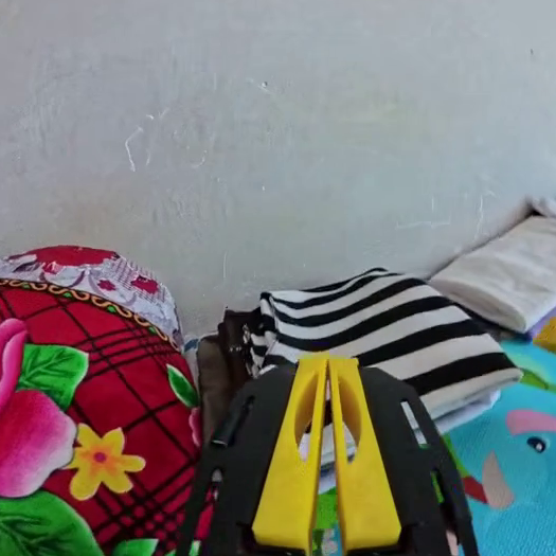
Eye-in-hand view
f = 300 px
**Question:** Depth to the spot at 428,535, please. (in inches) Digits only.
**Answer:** 1.7

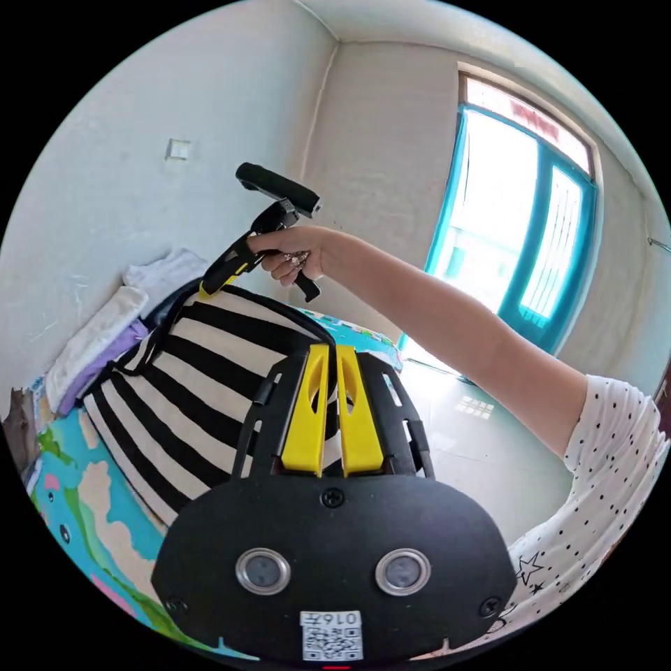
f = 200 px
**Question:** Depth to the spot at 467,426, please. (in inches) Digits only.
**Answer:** 55.7

